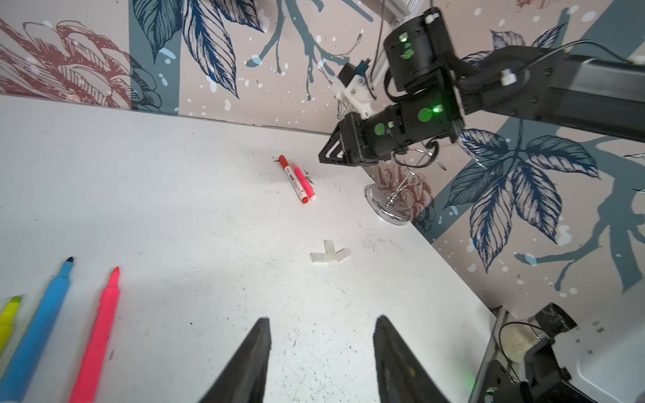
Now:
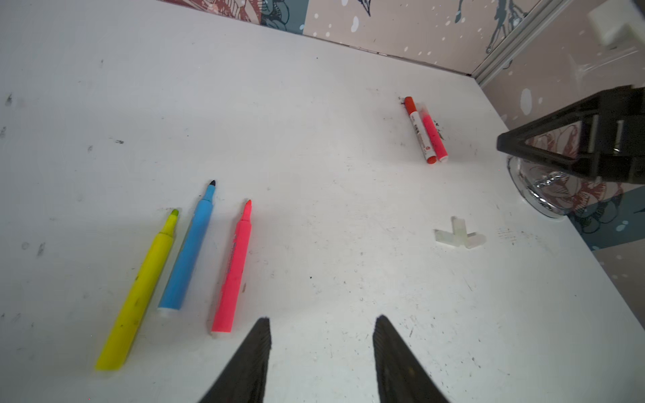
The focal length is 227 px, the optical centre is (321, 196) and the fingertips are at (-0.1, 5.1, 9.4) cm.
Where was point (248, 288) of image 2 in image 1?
[117, 354]
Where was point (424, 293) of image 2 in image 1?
[305, 307]
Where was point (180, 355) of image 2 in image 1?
out of view
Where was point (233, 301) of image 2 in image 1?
[97, 371]
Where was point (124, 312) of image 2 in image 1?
out of view
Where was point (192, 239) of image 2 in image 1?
[40, 321]
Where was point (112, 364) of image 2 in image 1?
out of view
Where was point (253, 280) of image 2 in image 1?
[122, 344]
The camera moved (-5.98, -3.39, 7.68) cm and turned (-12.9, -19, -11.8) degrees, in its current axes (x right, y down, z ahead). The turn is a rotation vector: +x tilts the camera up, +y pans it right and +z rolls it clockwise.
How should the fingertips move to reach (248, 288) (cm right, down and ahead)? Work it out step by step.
In image 1: (117, 354)
Lens distortion: small, but non-square pixels can throw off triangulation
Depth ≈ 21.8 cm
Right of the camera ≈ -7.0 cm
Down from the camera ≈ 8.3 cm
From the fingertips = (right, down, depth) - fingertips = (-7.0, 8.3, 21.8) - (-0.1, 5.1, 9.4) = (-6.9, 3.2, 12.4) cm
Between the fingers? no
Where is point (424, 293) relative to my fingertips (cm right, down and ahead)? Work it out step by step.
In image 1: (305, 307)
Lens distortion: small
Without the rotation = (305, 307) rotated by (12.9, 19, 11.8) degrees = (363, 253)
Parallax in x = 363 - 424 = -61 px
Pixels from centre = 363 - 321 = 42 px
Depth = (focal length * move right - pixels from centre * move ahead) / parallax = (227 * (-5.98) - 42 * 7.68) / (-61) = (-1357.46 - 322.56) / (-61) = -1680.02 / (-61) = 27.5 cm
Right of the camera ≈ 12.5 cm
Down from the camera ≈ 11.0 cm
From the fingertips = (right, down, depth) - fingertips = (12.5, 11.0, 27.5) - (-0.1, 5.1, 9.4) = (12.6, 5.9, 18.1) cm
Between the fingers? no
